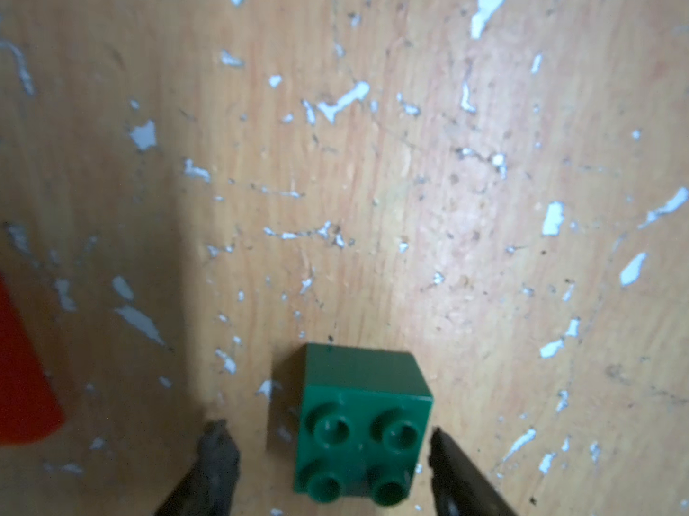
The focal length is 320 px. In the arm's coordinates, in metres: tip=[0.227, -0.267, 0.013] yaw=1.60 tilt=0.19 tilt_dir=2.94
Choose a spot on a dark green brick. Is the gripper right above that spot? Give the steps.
Dark green brick: at (367, 397)
Spot straight below the gripper: (326, 448)
Offset right in the image ~ 0.009 m
Offset up in the image ~ 0.027 m
Image right, in the arm's axes = (cos(yaw), sin(yaw)) = (cos(1.60), sin(1.60)) = (-0.029, 1.000)
Image up, in the arm's axes = (-sin(yaw), cos(yaw)) = (-1.000, -0.029)
Move = offset right * image right + offset up * image up = 0.009 * (-0.029, 1.000) + 0.027 * (-1.000, -0.029) = (-0.027, 0.008) m
New position = tip + move = (0.227, -0.267) + (-0.027, 0.008) = (0.200, -0.259) m
Distance to move = sqrt((-0.027)**2 + 0.008**2) = 0.028 m
Lined up (within 0.02 m)? 0.028 >= 0.02, so no
